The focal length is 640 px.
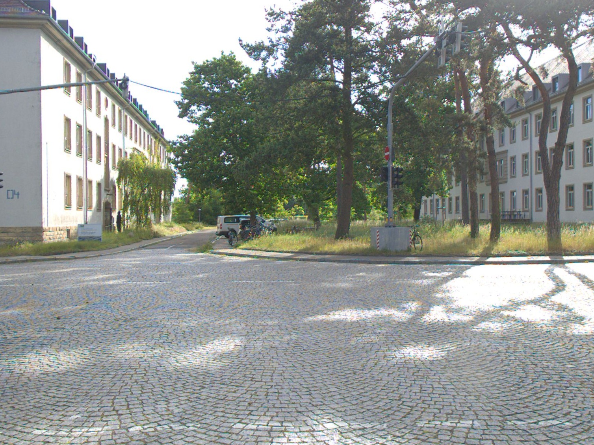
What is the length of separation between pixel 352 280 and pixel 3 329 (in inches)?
342

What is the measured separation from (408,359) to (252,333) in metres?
2.48

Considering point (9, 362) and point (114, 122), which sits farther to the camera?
point (114, 122)

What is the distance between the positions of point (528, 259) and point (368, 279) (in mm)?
9116

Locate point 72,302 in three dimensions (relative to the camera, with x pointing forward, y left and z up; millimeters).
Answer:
(12001, 4210, -1436)

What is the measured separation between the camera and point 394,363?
6.76 metres

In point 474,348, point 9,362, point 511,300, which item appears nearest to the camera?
point 9,362

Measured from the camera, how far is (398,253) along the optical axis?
25120 millimetres

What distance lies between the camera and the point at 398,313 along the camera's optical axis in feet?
34.4

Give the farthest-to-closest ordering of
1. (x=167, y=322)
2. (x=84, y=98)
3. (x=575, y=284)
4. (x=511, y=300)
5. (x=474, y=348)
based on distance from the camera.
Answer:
(x=84, y=98) > (x=575, y=284) > (x=511, y=300) > (x=167, y=322) > (x=474, y=348)

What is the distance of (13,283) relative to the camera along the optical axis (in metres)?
15.7

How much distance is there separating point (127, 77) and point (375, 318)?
66.2 ft

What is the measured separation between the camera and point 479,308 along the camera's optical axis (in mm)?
10963

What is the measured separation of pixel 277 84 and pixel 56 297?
1898 cm

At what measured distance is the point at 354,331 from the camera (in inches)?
340

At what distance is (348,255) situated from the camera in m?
25.8

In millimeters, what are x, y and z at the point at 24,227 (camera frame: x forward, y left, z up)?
(35469, 15126, -240)

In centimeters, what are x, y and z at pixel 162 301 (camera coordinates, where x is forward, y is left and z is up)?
(1186, 249, -140)

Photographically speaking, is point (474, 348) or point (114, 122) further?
point (114, 122)

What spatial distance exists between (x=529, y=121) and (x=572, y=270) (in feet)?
163

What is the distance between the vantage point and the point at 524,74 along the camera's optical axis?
23.2 m

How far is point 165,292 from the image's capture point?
1327 cm

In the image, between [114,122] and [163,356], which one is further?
[114,122]
